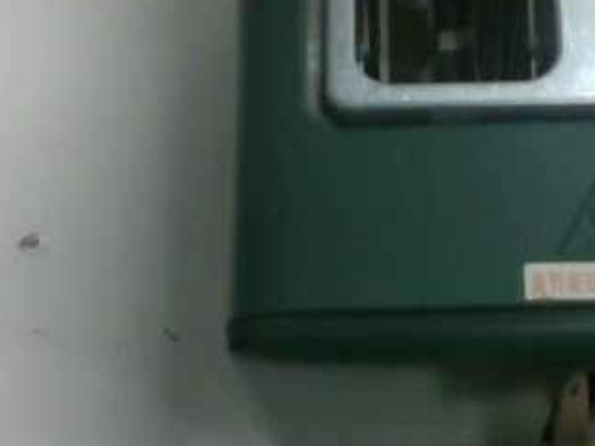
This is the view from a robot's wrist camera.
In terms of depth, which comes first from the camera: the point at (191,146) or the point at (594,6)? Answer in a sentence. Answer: Between the point at (191,146) and the point at (594,6), the one closer to the camera is the point at (594,6).
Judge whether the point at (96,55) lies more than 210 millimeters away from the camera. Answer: Yes
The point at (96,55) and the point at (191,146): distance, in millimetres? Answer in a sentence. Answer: The vector from the point at (96,55) to the point at (191,146) has a length of 47 millimeters.
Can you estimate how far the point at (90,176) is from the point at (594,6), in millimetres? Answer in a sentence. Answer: Going straight from the point at (594,6) to the point at (90,176) covers 216 millimeters.
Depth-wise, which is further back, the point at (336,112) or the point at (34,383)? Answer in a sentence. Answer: Depth comparison of the point at (336,112) and the point at (34,383): the farther is the point at (34,383).
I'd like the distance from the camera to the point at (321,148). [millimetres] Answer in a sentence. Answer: The estimated depth of the point at (321,148) from the camera is 194 millimeters.
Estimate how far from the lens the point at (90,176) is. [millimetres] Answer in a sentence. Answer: The point at (90,176) lies at roughly 377 millimeters from the camera.
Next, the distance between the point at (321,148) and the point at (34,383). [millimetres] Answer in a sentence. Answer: Measured point to point, the point at (321,148) and the point at (34,383) are 191 millimeters apart.
